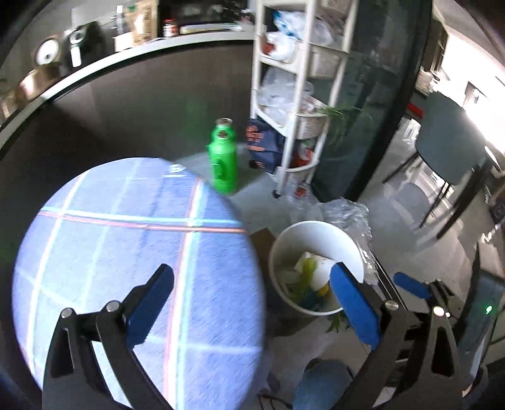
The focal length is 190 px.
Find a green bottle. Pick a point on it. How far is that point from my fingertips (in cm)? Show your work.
Where the fingertips would meet: pixel (253, 260), depth ≈ 13.1 cm
Green bottle: pixel (224, 161), depth ≈ 84.9 cm
Ahead = object depth - fingertip depth = 84.9 - 13.1 = 71.8 cm
Right of the fingertips ≈ -13.3 cm
Down from the fingertips ≈ -25.2 cm
Distance = sqrt(ahead^2 + right^2 + down^2) = sqrt(71.8^2 + (-13.3)^2 + (-25.2)^2) = 77.2 cm
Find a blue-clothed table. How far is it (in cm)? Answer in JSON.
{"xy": [95, 240], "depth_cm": 23.3}
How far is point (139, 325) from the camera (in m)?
0.064
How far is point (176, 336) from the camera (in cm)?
17.3
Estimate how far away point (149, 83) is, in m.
0.699
